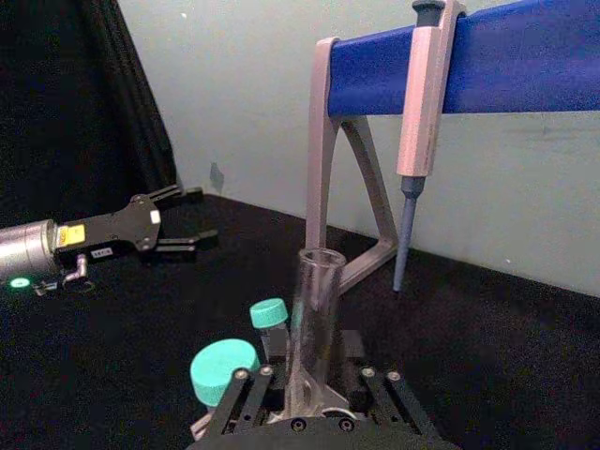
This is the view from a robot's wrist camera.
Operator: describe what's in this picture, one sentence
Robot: A gripper at the bottom is around a clear tube, with two teal-capped containers beside it, a pipette on a blue-barred stand, and another robot gripper at left over a black surface.
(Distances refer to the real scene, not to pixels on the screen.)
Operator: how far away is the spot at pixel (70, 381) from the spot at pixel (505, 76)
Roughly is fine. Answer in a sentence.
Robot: A straight line from the spot at pixel (505, 76) to the spot at pixel (70, 381) would be 469 millimetres long.
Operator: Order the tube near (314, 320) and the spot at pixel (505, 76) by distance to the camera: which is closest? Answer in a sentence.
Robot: Between the tube near (314, 320) and the spot at pixel (505, 76), the one more in the foreground is the tube near (314, 320).
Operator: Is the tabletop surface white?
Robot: No, the surface is black.
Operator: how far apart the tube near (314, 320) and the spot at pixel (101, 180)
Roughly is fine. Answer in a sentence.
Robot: The segment joining the tube near (314, 320) and the spot at pixel (101, 180) has a length of 925 millimetres.
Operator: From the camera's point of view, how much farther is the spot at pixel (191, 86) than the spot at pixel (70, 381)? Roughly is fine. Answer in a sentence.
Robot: The extra depth of the spot at pixel (191, 86) over the spot at pixel (70, 381) is 404 millimetres.
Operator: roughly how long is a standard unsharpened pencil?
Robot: A standard unsharpened pencil is about 19 cm long.
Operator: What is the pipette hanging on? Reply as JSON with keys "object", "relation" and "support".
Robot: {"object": "pipette", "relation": "hanging on", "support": "stand with a blue crossbar"}
